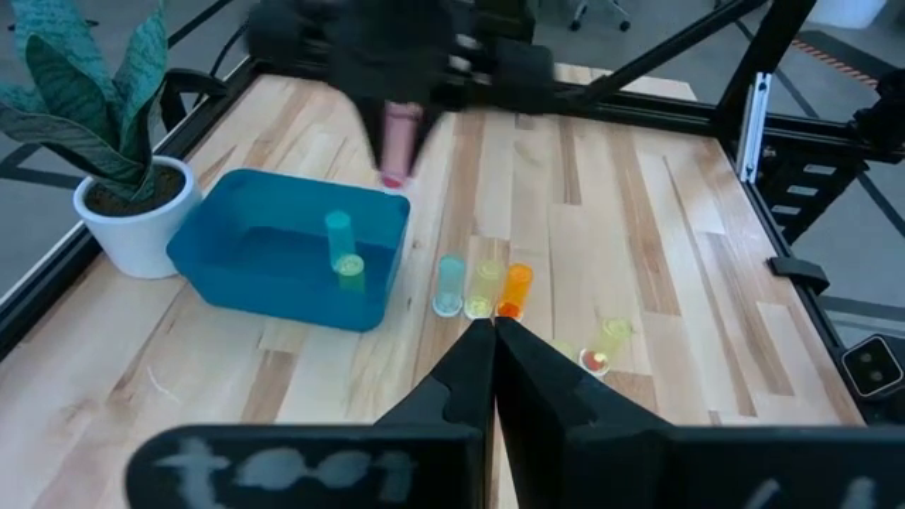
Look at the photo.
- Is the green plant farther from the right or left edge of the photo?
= right
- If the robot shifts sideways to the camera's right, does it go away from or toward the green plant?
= away from
